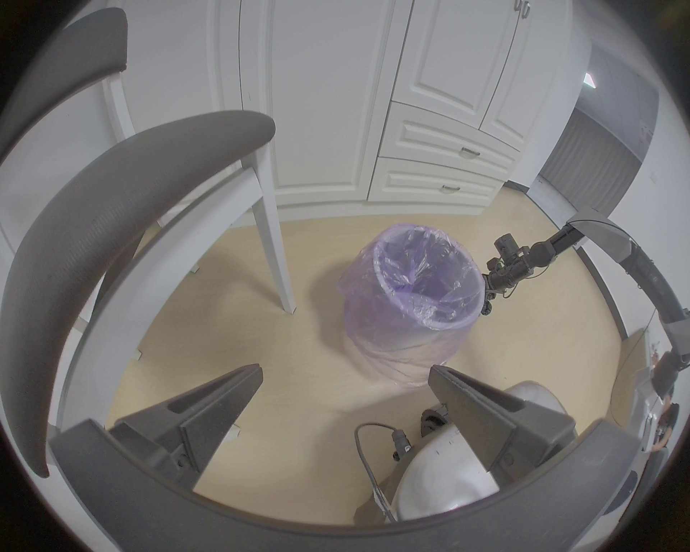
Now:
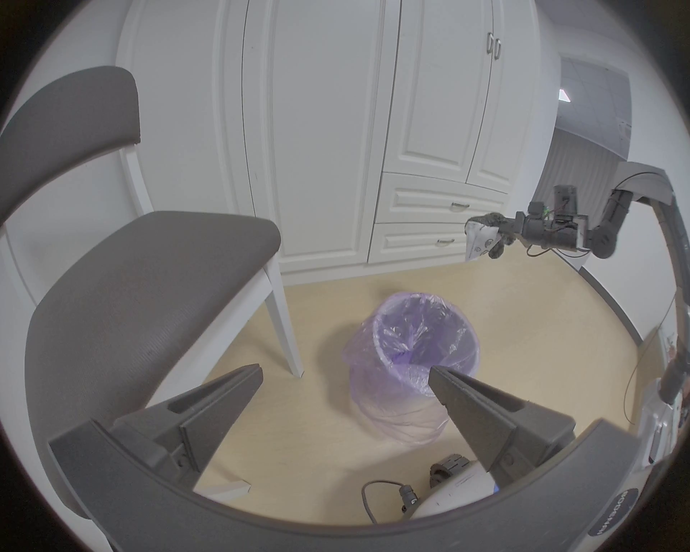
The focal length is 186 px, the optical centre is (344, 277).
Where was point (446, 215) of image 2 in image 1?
[455, 160]
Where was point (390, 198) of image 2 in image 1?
[397, 130]
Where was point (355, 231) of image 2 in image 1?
[357, 164]
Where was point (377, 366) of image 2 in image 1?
[377, 294]
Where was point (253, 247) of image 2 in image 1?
[243, 128]
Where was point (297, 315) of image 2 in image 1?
[291, 251]
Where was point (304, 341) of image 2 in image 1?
[297, 277]
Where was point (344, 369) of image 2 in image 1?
[338, 307]
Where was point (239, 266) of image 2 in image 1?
[223, 142]
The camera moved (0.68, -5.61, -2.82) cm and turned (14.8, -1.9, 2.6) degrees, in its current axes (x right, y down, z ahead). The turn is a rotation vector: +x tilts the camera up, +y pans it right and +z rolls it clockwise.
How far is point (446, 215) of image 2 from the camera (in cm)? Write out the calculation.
Same point in image 1: (455, 160)
Lens distortion: too large to triangulate
Depth ≈ 71.9 cm
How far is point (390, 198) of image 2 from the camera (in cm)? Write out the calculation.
Same point in image 1: (397, 130)
Lens distortion: too large to triangulate
Depth ≈ 60.8 cm
